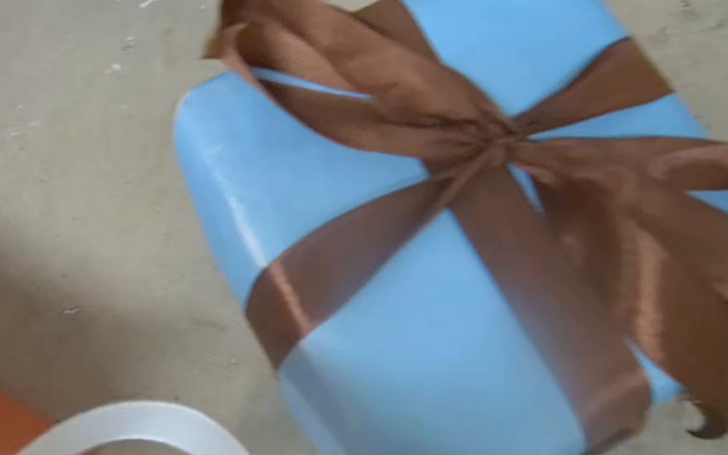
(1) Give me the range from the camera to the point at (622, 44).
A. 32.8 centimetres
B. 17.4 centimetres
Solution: B. 17.4 centimetres
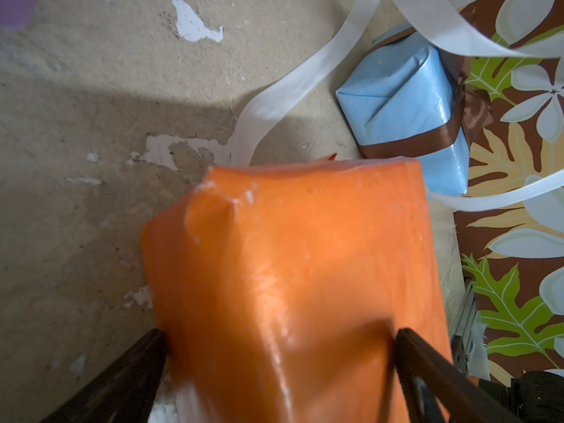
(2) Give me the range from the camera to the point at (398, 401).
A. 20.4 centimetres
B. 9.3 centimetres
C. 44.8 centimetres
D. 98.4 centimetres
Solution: B. 9.3 centimetres
